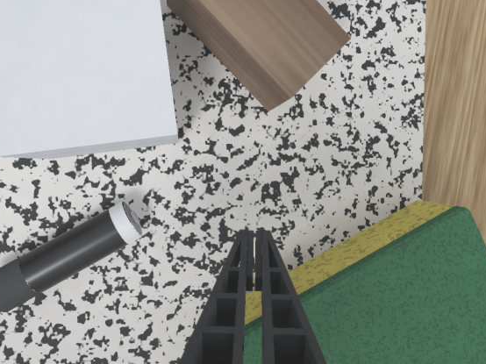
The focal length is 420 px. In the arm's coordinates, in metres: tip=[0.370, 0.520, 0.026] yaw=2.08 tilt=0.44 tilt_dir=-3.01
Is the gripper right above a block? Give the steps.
Block: pixel (252, 16)
Going straight down, the gripper lands at: (244, 227)
Offset right in the picture ≈ -0.005 m
Offset up in the picture ≈ 0.069 m
Picture right, in the arm's axes = (cos(yaw), sin(yaw)) = (cos(2.08), sin(2.08)) = (-0.487, 0.873)
Picture up, in the arm's axes = (-sin(yaw), cos(yaw)) = (-0.873, -0.487)
Move = offset right * picture right + offset up * picture up = -0.005 * (-0.487, 0.873) + 0.069 * (-0.873, -0.487) = (-0.058, -0.038) m
New position = tip + move = (0.370, 0.520) + (-0.058, -0.038) = (0.312, 0.482) m
Length of the move = sqrt((-0.058)^2 + (-0.038)^2) = 0.069 m
Lined up (within 0.02 m)? 0.069 >= 0.02, so no
